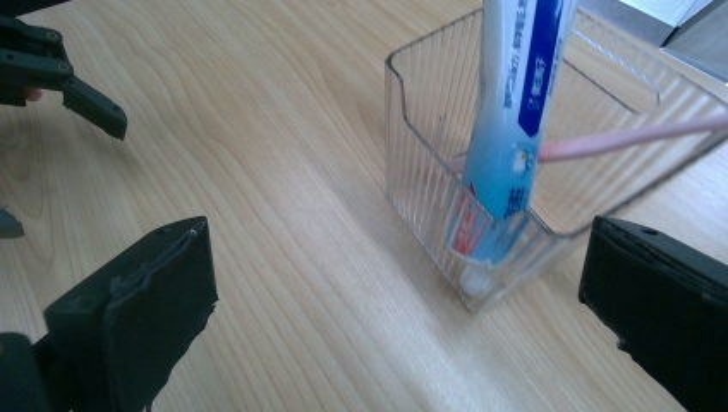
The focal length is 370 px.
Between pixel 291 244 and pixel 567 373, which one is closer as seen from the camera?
pixel 567 373

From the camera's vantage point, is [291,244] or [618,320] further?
[291,244]

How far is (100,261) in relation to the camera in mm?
230

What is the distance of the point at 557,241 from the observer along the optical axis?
137mm

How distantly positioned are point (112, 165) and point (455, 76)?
0.246 m

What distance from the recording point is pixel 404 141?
187mm

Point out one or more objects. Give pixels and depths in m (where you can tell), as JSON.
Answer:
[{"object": "pink toothbrush", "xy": [627, 138], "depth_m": 0.161}, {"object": "clear ribbed plastic holder", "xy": [430, 155]}]

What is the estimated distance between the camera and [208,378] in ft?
0.637

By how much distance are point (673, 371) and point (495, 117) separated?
0.123 m

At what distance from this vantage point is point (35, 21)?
366 millimetres

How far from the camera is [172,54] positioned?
0.338m

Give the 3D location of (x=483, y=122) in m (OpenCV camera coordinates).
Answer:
(0.056, -0.039, 0.174)

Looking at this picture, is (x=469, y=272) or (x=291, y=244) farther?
(x=291, y=244)

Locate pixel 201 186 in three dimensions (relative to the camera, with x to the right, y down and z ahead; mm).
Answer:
(-112, -13, 259)

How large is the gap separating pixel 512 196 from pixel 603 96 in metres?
0.073

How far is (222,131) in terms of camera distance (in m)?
0.286

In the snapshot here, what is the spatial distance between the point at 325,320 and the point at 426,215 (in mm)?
82

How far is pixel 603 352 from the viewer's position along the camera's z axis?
0.201 m
